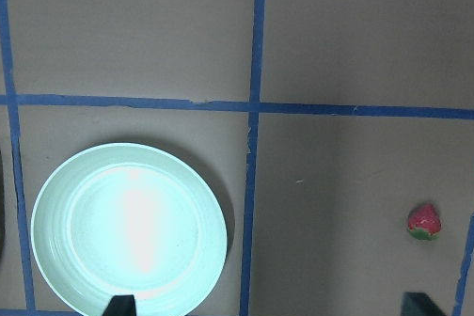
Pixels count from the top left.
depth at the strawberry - 43.7 centimeters
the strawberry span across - 2.9 centimeters
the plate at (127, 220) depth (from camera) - 45.8 centimeters
